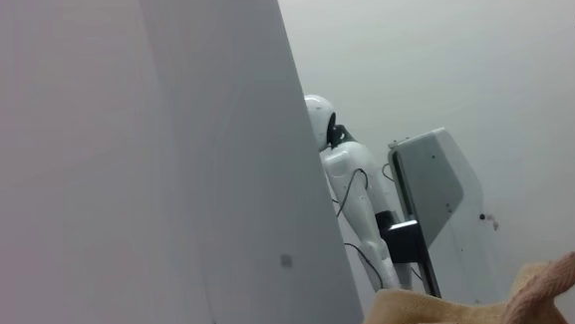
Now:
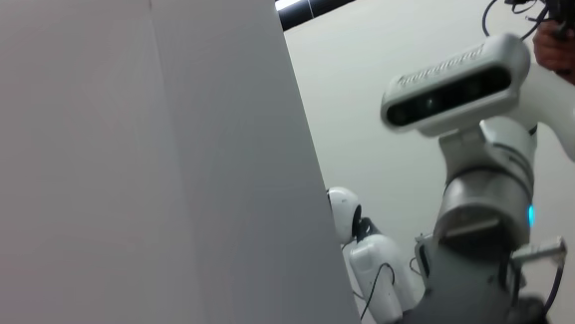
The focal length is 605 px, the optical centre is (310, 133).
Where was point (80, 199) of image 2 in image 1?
[54, 97]
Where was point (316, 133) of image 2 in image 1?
[290, 40]
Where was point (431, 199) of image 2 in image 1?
[405, 107]
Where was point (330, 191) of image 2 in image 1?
[306, 98]
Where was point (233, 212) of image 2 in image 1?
[212, 115]
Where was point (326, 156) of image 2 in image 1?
[300, 64]
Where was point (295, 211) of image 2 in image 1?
[273, 115]
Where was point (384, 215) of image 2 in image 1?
[357, 123]
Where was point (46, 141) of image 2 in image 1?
[14, 34]
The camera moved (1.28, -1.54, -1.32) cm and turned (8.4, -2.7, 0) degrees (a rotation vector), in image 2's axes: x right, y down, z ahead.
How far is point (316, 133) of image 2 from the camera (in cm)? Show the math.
Match in image 1: (290, 40)
Lens distortion: small
Without the rotation = (290, 40) rotated by (-8.4, 2.7, 0) degrees = (319, 129)
Shift in y = 129 − 133 = -4 px, too small to triangulate
Depth ≈ 303.1 cm
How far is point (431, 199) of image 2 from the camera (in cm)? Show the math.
Match in image 1: (405, 107)
Lens distortion: small
Without the rotation = (405, 107) rotated by (-8.4, 2.7, 0) degrees = (435, 196)
Shift in x = 435 − 431 = 4 px, too small to triangulate
Depth ≈ 266.6 cm
